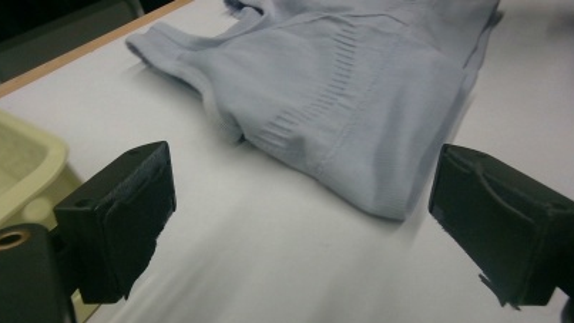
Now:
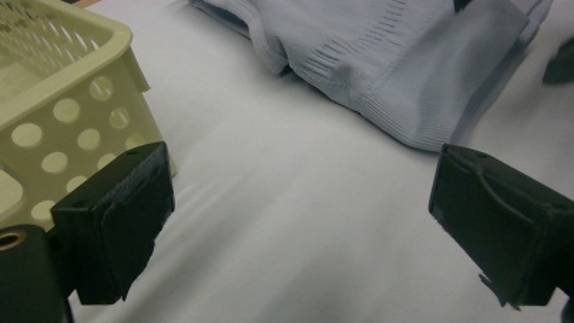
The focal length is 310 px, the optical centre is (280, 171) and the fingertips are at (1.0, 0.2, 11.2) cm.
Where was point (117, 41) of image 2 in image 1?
[53, 162]
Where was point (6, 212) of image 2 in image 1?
out of view
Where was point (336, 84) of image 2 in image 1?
[292, 153]
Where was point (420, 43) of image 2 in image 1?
[370, 105]
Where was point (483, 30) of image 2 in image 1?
[425, 89]
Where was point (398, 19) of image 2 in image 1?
[346, 81]
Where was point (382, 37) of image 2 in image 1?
[333, 101]
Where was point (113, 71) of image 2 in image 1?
[52, 192]
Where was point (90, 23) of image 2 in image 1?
[27, 137]
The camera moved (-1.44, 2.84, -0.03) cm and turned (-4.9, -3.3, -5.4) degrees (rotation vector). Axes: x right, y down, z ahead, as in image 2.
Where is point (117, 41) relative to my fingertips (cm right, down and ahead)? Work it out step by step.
In image 1: (53, 162)
Lens distortion: small
Without the rotation = (53, 162) rotated by (4.9, 3.3, 5.4) degrees = (80, 116)
Shift in y = 116 - 41 = 75 px
Pixels from centre = 116 - 171 = -55 px
Depth = (focal length * move down - pixels from centre * move ahead) / shift = (310 * 2.84 - (-55) * (-0.03)) / 75 = (880.4 - 1.65) / 75 = 878.75 / 75 = 11.7 cm
Right of the camera = (x - centre x) * depth / focal length = (117 - 280) * 11.7 / 310 = -6.2 cm
Down from the camera = (y - centre y) * depth / focal length = (41 - 171) * 11.7 / 310 = -4.9 cm
From the fingertips = (right, down, depth) - fingertips = (-6.2, -4.9, 11.7) - (1.0, 0.2, 11.2) = (-7.2, -5.1, 0.5) cm
Between the fingers? no
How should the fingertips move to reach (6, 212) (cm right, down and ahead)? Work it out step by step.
In image 1: out of view, so can't triangulate
Estimated depth ~ 11.1 cm
Right of the camera = (x - centre x) * depth / focal length = (6 - 280) * 11.1 / 310 = -9.8 cm
Down from the camera = (y - centre y) * depth / focal length = (212 - 171) * 11.1 / 310 = 1.5 cm
From the fingertips = (right, down, depth) - fingertips = (-9.8, 1.5, 11.1) - (1.0, 0.2, 11.2) = (-10.8, 1.3, -0.1) cm
Between the fingers? no
